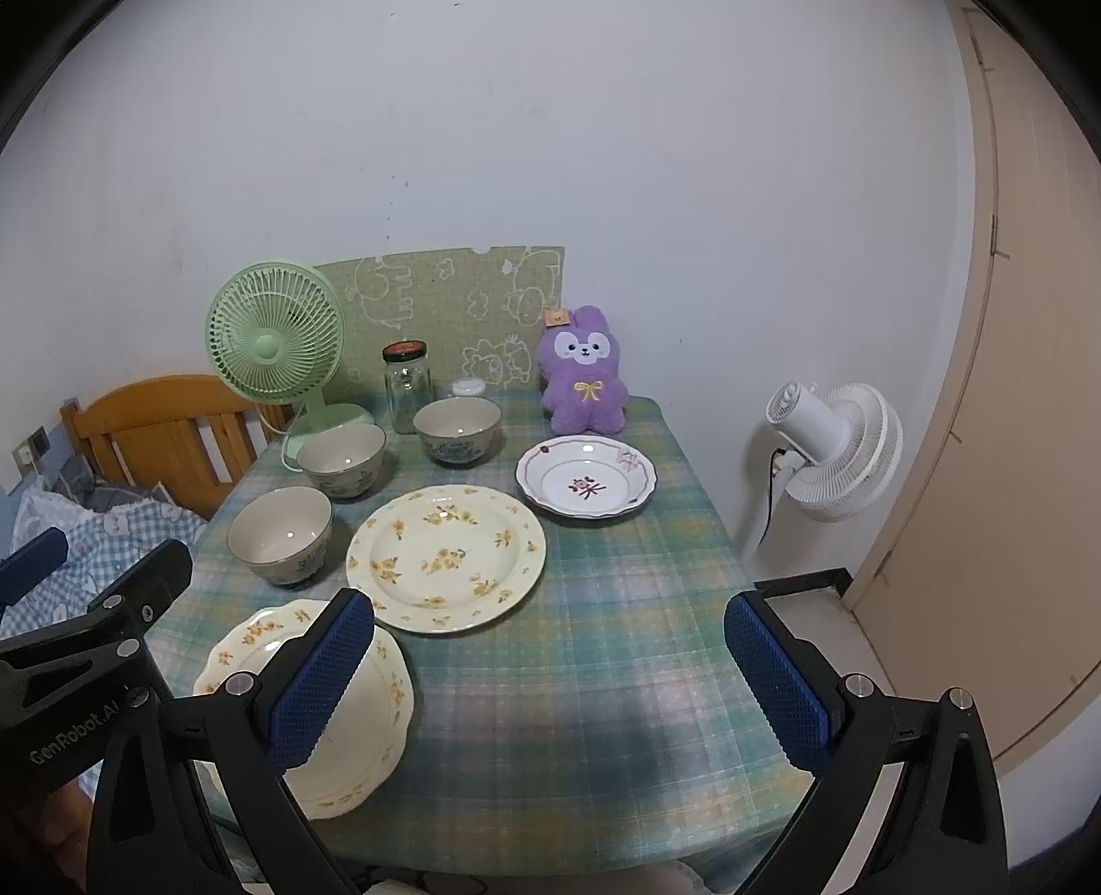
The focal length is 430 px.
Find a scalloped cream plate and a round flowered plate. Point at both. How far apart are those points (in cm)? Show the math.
Scalloped cream plate: at (583, 476), depth ≈ 56.5 cm
Round flowered plate: at (441, 560), depth ≈ 43.4 cm
Gap in the image plane ≈ 18.2 cm
Depth gap = 56.5 - 43.4 = 13.1 cm
Total distance = √(gap in the image plane² + depth gap²) = √(18.2² + 13.1²) = 22.4 cm
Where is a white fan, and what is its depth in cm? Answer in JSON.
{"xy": [846, 433], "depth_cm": 63.9}
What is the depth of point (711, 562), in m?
0.438
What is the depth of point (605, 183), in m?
0.579
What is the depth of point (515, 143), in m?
0.532
